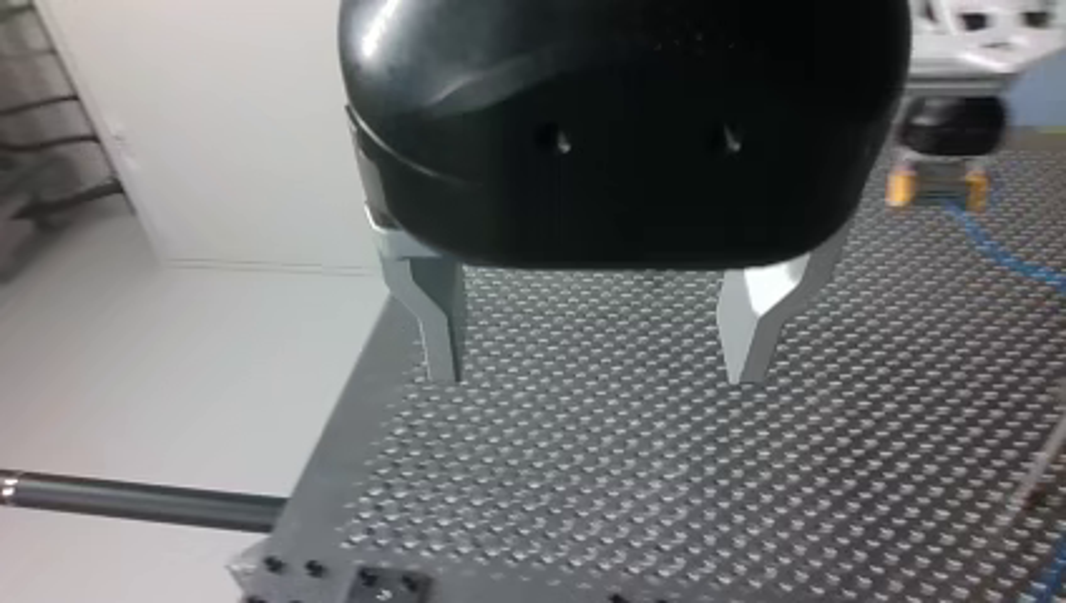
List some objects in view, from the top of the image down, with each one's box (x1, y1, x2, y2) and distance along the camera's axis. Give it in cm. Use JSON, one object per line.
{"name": "black metal rack", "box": [0, 3, 123, 229], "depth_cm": 215.0}
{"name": "black metal pole", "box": [0, 470, 287, 533], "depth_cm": 64.1}

